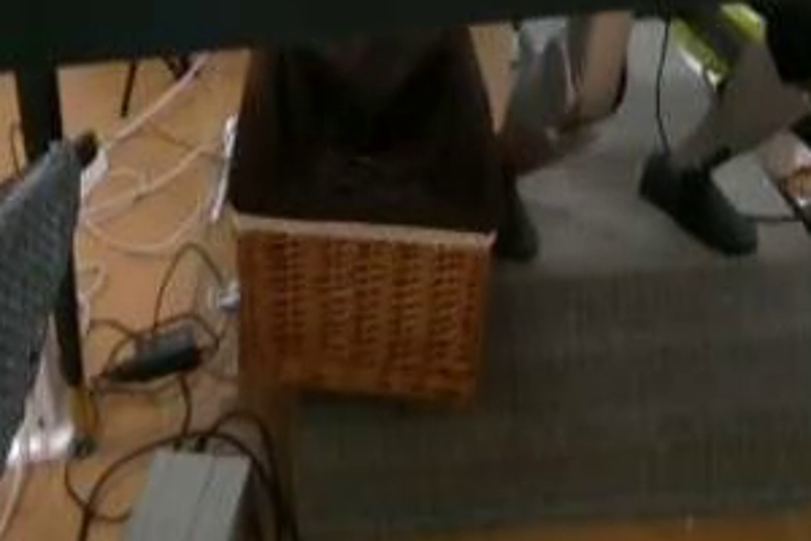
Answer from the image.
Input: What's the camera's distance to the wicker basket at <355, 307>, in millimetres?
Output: 1053 mm
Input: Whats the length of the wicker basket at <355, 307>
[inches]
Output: 11.3 in
